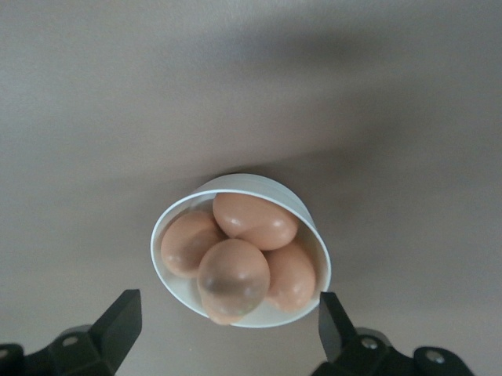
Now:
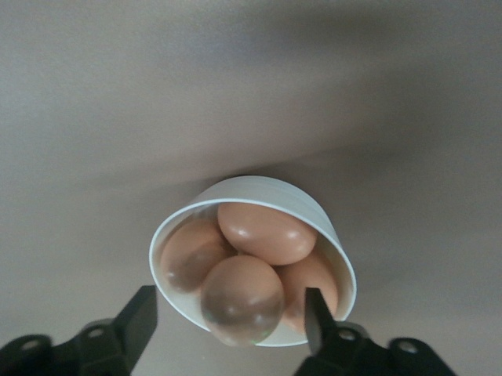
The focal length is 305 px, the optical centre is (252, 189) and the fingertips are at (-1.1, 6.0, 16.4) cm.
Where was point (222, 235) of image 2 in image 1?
[216, 223]
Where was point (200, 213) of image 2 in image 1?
[196, 206]
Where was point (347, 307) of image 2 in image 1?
[322, 288]
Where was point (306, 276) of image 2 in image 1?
[289, 260]
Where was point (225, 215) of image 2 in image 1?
[219, 204]
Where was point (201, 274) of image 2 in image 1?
[197, 257]
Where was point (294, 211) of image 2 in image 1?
[280, 202]
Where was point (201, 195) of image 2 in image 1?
[198, 189]
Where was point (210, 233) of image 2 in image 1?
[205, 221]
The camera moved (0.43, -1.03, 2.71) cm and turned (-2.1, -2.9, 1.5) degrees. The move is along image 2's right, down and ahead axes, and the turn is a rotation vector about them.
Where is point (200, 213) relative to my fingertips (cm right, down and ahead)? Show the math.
In image 1: (196, 206)
Lens distortion: small
Corrected for the turn = (196, 206) rotated by (2.1, 2.9, -1.5) degrees = (212, 196)
Parallax in y = 196 - 213 = -17 px
Pixels from centre = 196 - 189 = 7 px
Depth = (focal length · move down - pixels from centre · move ahead) / parallax = (305 · (-1.03) - 7 · 2.71) / (-17) = (-314.15 - 18.97) / (-17) = -333.12 / (-17) = 19.6 cm
Right of the camera = (x - centre x) · depth / focal length = (200 - 252) · 19.6 / 305 = -3.3 cm
Down from the camera = (y - centre y) · depth / focal length = (213 - 189) · 19.6 / 305 = 1.5 cm
From the fingertips = (right, down, depth) - fingertips = (-3.3, 1.5, 19.6) - (-1.1, 6.0, 16.4) = (-2.2, -4.5, 3.2) cm
Between the fingers? no
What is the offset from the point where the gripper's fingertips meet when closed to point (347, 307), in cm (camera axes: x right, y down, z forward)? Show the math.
In image 1: (322, 288)
Lens distortion: small
Corrected for the turn = (322, 288) rotated by (2.1, 2.9, -1.5) degrees = (340, 275)
Parallax in y = 275 - 307 = -32 px
Pixels from centre = 275 - 189 = 86 px
Depth = (focal length · move down - pixels from centre · move ahead) / parallax = (305 · (-1.03) - 86 · 2.71) / (-32) = (-314.15 - 233.06) / (-32) = -547.21 / (-32) = 17.1 cm
Right of the camera = (x - centre x) · depth / focal length = (347 - 252) · 17.1 / 305 = 5.3 cm
Down from the camera = (y - centre y) · depth / focal length = (307 - 189) · 17.1 / 305 = 6.6 cm
From the fingertips = (right, down, depth) - fingertips = (5.3, 6.6, 17.1) - (-1.1, 6.0, 16.4) = (6.4, 0.6, 0.7) cm
Between the fingers? no
